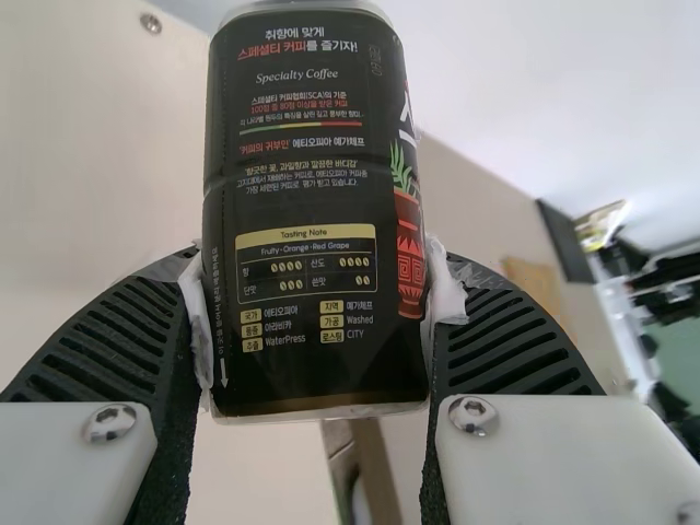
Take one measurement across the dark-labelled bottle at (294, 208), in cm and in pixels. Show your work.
Actual size: about 5.3 cm
Endpoints: (203, 214), (420, 202)
Size in pixels = sqrt((420 - 203)^2 + (214 - 202)^2) = 217 px
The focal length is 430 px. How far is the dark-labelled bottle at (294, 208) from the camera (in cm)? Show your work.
Distance from the camera = focal length * actual size / size in pixels = 430 * 5.3 / 217 = 10.5 cm
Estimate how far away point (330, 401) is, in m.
0.09
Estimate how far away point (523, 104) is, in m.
0.63
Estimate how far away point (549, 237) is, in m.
1.05
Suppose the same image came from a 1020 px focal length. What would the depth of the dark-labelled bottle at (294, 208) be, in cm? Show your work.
Distance from the camera = focal length * actual size / size in pixels = 1020 * 5.3 / 217 = 24.9 cm
